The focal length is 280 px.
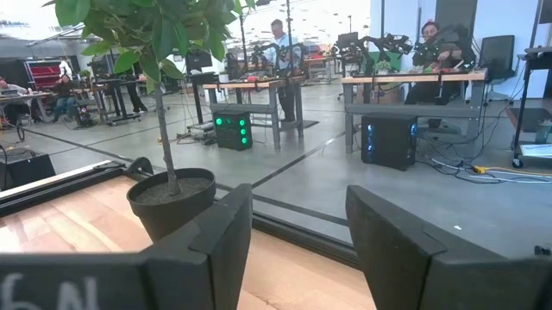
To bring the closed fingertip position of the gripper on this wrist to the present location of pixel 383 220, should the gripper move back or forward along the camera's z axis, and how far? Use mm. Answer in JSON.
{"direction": "back", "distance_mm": 35}

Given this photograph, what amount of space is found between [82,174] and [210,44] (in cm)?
57.4

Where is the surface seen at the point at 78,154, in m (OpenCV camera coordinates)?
(-2.309, -0.014, 3.251)

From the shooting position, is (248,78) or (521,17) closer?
(248,78)

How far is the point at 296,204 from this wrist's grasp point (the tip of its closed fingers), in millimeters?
1941

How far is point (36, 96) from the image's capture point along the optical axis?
13.966 ft

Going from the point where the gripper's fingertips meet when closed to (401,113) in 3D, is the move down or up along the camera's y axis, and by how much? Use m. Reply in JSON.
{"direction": "up", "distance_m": 0.391}

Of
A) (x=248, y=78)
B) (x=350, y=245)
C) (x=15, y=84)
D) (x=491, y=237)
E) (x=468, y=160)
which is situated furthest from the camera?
(x=15, y=84)

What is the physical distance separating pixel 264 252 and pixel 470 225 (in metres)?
1.797

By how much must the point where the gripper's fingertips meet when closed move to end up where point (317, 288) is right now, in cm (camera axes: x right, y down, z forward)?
(3.7, 13.4, 21.2)

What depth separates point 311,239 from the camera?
15.15 inches

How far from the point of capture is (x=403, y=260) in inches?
2.60

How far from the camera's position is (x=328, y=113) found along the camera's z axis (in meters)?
4.264

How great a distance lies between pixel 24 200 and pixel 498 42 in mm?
4457

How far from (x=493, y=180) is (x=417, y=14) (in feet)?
8.179

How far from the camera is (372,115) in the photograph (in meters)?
2.518

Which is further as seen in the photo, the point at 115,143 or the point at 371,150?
the point at 115,143

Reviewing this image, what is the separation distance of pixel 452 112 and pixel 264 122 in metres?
1.982

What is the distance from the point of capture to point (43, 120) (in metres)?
4.899

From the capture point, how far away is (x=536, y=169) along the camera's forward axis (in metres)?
2.320

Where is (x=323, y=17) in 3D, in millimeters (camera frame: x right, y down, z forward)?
(703, -2085, 4209)

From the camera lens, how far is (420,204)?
76.96 inches

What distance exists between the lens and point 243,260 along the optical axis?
0.299ft

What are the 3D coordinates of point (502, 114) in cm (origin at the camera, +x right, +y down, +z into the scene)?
(283.3, -52.3, 347.8)

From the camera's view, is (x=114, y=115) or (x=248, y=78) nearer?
(x=248, y=78)

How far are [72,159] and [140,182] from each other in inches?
131.54

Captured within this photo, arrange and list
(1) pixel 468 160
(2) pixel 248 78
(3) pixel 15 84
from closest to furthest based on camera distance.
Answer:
1. (1) pixel 468 160
2. (2) pixel 248 78
3. (3) pixel 15 84
